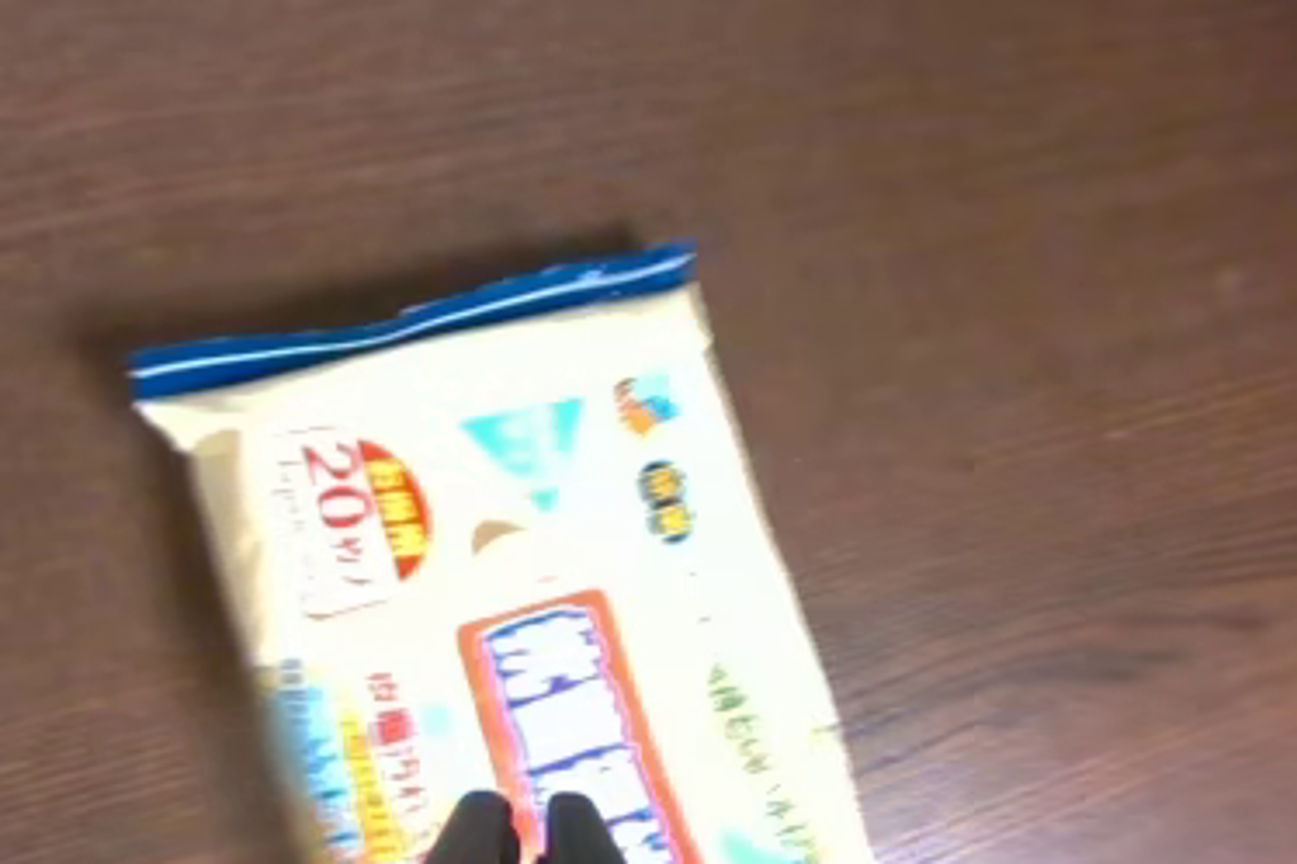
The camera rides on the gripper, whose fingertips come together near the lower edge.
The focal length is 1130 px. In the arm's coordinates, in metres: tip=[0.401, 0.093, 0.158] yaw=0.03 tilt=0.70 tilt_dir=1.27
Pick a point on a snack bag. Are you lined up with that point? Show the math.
Snack bag: pixel (518, 615)
Where the gripper would land if lowered straight down: (336, 760)
Gap right in the image ~ 0.038 m
Gap up in the image ~ 0.031 m
Image right, in the arm's axes = (cos(yaw), sin(yaw)) = (cos(0.03), sin(0.03)) = (1.000, 0.030)
Image up, in the arm's axes = (-sin(yaw), cos(yaw)) = (-0.030, 1.000)
Move = gap right * image right + gap up * image up = 0.038 * (1.000, 0.030) + 0.031 * (-0.030, 1.000) = (0.037, 0.032) m
New position = tip + move = (0.401, 0.093) + (0.037, 0.032) = (0.438, 0.125) m
Distance to move = sqrt(0.037**2 + 0.032**2) = 0.049 m
Lined up (within 0.02 m)? 0.049 >= 0.02, so no
